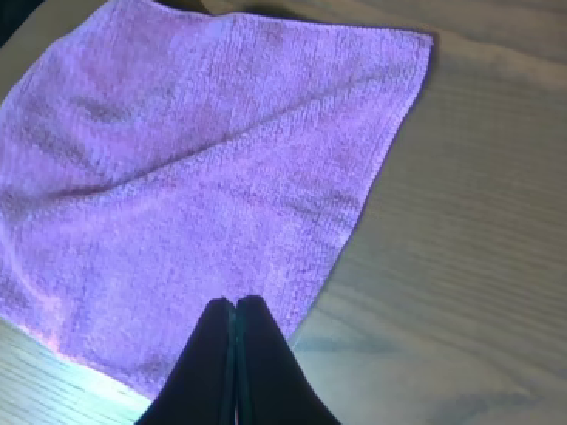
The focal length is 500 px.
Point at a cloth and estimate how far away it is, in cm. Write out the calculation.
Position in the image: (179, 152)
Endpoints: (83, 361), (246, 15)
Size in the image = √((246 − 83)² + (361 − 15)²) = 382 px
Actual size ≈ 28.0 cm
Depth = focal length × actual size / size in the image = 500 × 28.0 / 382 = 36.6 cm
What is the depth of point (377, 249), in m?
0.322
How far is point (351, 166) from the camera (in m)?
0.326
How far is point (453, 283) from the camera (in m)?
0.310
